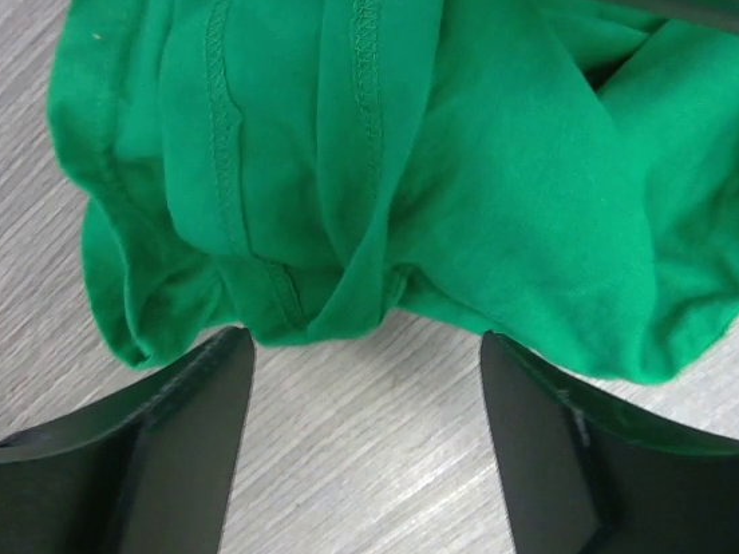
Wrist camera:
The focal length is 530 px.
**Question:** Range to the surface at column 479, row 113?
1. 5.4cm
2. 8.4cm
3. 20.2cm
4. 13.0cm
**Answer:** 4

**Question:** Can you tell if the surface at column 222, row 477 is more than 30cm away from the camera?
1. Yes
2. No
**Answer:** 2

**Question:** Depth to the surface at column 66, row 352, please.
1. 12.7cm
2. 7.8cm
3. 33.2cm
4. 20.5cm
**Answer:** 4

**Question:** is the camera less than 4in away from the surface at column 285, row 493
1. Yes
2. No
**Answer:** 2

